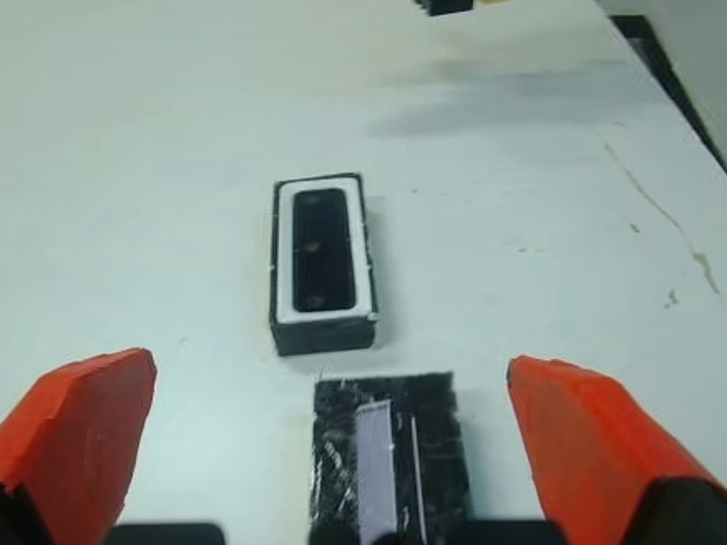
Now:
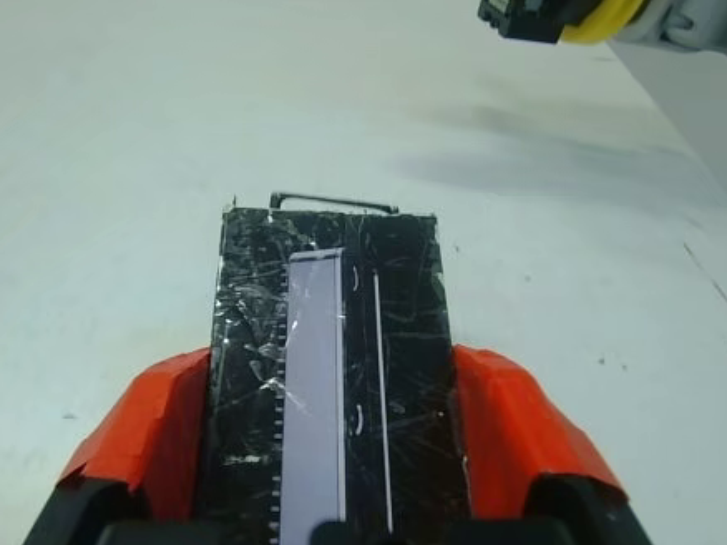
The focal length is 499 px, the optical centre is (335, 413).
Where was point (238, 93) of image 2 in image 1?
[243, 103]
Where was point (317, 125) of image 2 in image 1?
[304, 114]
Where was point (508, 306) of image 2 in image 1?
[450, 224]
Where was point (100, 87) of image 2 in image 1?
[145, 124]
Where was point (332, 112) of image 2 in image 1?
[315, 100]
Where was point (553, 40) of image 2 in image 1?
[469, 7]
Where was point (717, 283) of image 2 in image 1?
[629, 170]
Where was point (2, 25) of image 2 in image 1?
[66, 90]
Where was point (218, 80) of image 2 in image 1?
[227, 96]
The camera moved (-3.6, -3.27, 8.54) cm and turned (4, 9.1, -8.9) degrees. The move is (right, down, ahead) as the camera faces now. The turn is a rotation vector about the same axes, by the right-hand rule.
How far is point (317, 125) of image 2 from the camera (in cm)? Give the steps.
Match in image 1: (304, 114)
Lens distortion: small
With the camera's turn undone = (304, 114) rotated by (-4, -9.1, 8.9) degrees = (270, 148)
Parallax in x = 270 - 317 = -47 px
Pixels from centre = 270 - 335 = -65 px
Depth = (focal length * move right - pixels from centre * move ahead) / parallax = (499 * (-3.6) - (-65) * 8.54) / (-47) = (-1796.4 - (-555.1)) / (-47) = -1241.3 / (-47) = 26.4 cm
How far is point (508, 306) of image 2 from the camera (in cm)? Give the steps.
Match in image 1: (450, 224)
Lens distortion: small
With the camera's turn undone = (450, 224) rotated by (-4, -9.1, 8.9) degrees = (391, 280)
Parallax in x = 391 - 508 = -117 px
Pixels from centre = 391 - 335 = 56 px
Depth = (focal length * move right - pixels from centre * move ahead) / parallax = (499 * (-3.6) - 56 * 8.54) / (-117) = (-1796.4 - 478.24) / (-117) = -2274.64 / (-117) = 19.4 cm
